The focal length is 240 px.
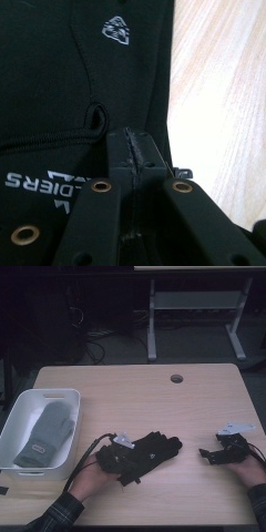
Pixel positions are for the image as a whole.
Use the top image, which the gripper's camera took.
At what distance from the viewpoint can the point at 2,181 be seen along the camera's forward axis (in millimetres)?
85

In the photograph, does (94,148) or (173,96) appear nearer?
(94,148)

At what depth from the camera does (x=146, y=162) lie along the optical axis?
8.2cm

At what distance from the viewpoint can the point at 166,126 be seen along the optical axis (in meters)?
0.132

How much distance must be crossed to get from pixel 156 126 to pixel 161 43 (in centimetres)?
5.5

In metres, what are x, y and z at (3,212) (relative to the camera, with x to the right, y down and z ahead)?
(-0.047, 0.029, 0.083)

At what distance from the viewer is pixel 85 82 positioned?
0.113m

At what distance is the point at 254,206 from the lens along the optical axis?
0.143 meters

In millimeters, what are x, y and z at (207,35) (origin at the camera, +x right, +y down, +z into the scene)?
(49, -65, 167)

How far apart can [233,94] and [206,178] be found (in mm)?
58

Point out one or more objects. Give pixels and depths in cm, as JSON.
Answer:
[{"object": "glove", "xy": [30, 83], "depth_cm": 10.1}]

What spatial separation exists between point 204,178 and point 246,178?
27 millimetres

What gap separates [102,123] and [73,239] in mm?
62

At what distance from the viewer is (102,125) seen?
0.348 ft

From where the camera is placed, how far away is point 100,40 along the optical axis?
126mm

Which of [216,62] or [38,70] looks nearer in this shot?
[38,70]

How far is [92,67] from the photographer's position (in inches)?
4.60

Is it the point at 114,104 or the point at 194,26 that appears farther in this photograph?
the point at 194,26
